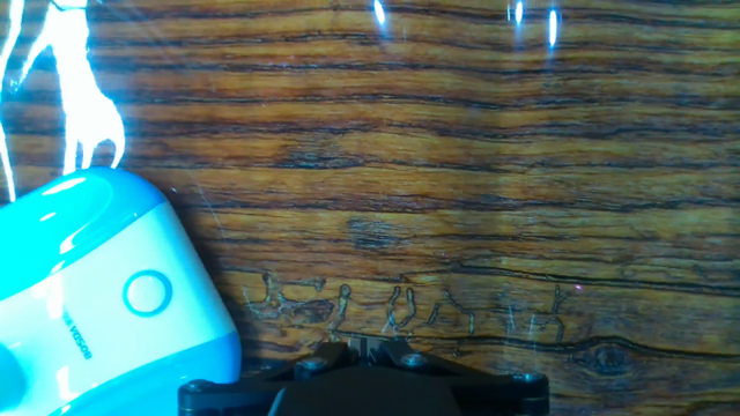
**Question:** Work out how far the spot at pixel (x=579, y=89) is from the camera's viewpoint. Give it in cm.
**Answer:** I'd say 33.2 centimetres.

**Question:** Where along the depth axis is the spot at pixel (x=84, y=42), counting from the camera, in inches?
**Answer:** The depth is 13.0 inches.

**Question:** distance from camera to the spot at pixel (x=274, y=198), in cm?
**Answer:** About 33.3 centimetres from the camera.

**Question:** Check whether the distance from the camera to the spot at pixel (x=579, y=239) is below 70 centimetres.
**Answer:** Yep

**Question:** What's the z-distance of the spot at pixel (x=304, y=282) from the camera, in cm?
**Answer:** The camera is 33.3 centimetres from the spot at pixel (x=304, y=282).

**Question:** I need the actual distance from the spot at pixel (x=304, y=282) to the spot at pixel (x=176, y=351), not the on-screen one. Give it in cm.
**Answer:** approx 8.4 centimetres

